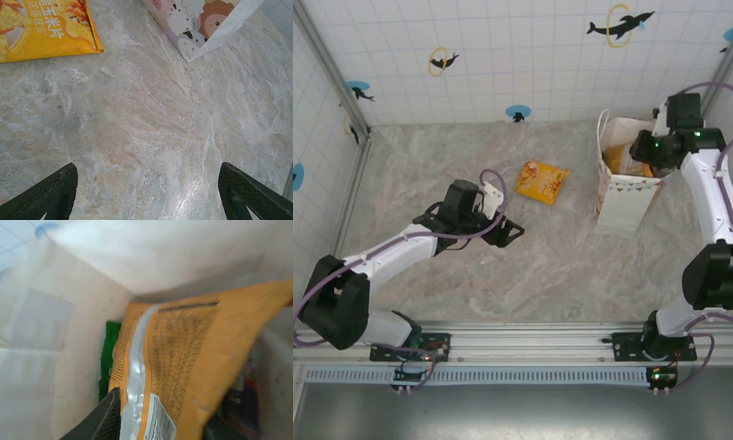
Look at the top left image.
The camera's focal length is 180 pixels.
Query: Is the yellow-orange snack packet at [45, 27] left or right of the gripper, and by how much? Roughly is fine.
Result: Best guess: 13 centimeters left.
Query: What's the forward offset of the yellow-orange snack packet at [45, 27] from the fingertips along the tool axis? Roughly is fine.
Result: Around 18 centimeters forward.
